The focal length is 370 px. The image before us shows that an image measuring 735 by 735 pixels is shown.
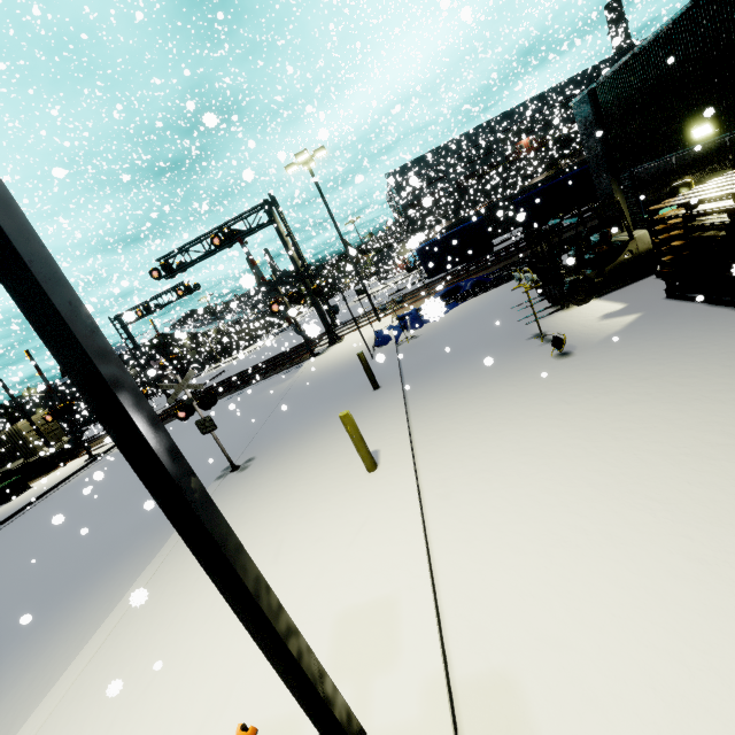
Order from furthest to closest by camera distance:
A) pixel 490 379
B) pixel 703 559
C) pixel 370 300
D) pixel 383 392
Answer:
pixel 370 300
pixel 383 392
pixel 490 379
pixel 703 559

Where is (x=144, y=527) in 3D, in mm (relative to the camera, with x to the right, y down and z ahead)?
(-5760, 4131, 9477)

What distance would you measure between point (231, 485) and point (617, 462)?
7.78 meters

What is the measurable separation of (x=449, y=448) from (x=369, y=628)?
3.21m

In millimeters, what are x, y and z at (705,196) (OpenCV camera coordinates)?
(5630, -2839, 6117)

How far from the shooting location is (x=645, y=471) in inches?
160

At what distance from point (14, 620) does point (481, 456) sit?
10.4m

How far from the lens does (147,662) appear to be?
4570 millimetres

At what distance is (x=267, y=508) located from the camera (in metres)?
6.89

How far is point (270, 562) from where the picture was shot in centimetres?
533

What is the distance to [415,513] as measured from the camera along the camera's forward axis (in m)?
4.87

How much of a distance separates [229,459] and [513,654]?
8086mm

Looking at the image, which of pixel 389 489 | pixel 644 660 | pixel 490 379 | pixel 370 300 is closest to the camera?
pixel 644 660

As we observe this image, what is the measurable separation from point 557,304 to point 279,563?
9.66m

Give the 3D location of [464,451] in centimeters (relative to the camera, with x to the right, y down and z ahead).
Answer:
(158, 137, 597)

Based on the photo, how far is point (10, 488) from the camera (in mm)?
22406

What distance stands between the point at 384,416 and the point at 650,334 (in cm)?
541

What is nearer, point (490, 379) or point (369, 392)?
point (490, 379)

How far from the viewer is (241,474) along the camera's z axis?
9078 mm

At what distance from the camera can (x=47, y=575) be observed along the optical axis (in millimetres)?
9398

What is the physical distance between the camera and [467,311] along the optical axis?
15109 millimetres

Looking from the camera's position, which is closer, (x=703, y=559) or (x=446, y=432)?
(x=703, y=559)

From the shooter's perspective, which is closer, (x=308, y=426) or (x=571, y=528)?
(x=571, y=528)
